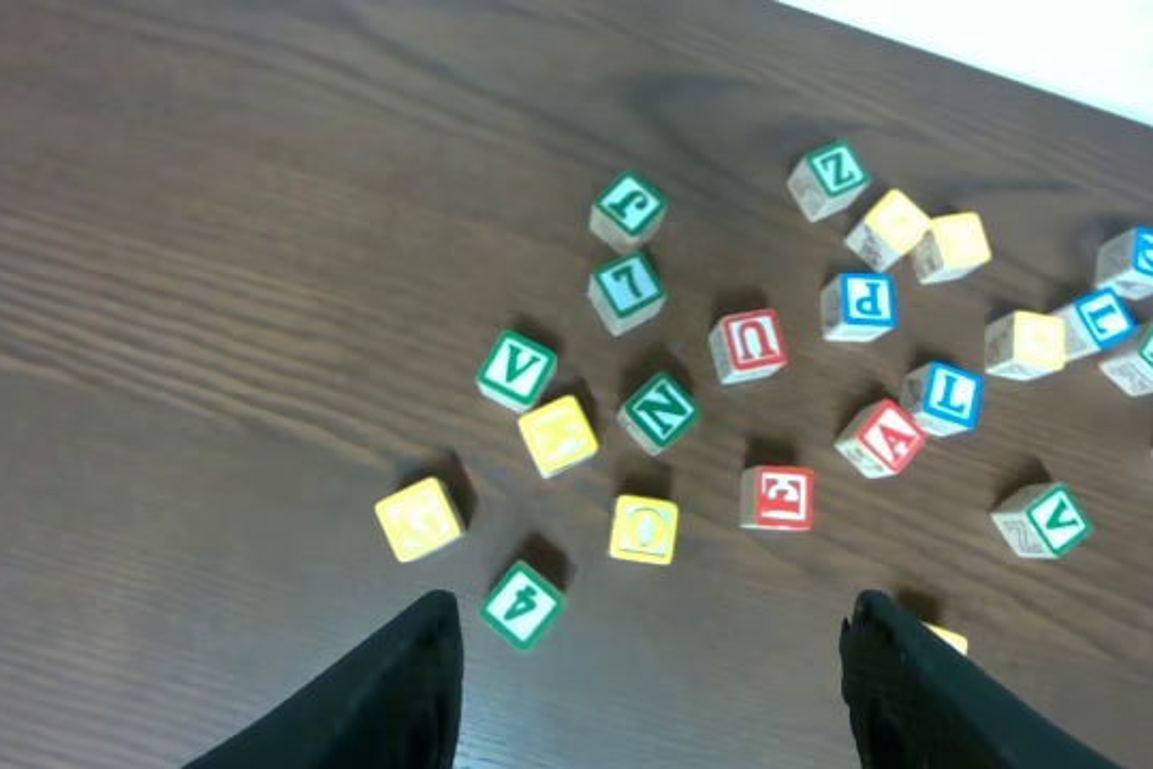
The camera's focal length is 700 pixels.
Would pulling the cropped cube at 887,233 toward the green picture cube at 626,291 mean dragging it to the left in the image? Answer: Yes.
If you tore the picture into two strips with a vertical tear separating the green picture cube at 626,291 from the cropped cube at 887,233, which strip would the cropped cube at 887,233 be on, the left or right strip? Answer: Right.
